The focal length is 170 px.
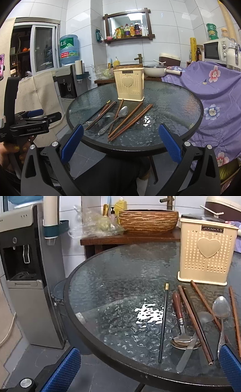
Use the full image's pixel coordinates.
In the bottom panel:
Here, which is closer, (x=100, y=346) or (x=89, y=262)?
(x=100, y=346)

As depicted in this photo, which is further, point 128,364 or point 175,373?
point 128,364

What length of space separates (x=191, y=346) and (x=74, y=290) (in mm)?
306

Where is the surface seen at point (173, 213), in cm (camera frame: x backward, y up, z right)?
(-89.4, 47.3, 29.2)

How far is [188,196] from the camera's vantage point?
1.11 meters

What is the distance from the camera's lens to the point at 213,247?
1.138 feet

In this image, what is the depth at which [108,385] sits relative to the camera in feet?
2.88

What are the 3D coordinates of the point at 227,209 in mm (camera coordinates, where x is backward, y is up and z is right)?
(-898, 586, 692)

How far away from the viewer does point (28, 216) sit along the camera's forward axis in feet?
2.33

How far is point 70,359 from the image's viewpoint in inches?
3.90

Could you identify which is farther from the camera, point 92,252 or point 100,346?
point 92,252

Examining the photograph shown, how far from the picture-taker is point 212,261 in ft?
1.20

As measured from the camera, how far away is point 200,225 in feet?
1.09

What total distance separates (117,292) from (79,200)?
0.80 m

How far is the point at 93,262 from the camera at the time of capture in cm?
58.3

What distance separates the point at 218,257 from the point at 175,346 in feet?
0.85

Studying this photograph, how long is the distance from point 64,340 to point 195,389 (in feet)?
3.66
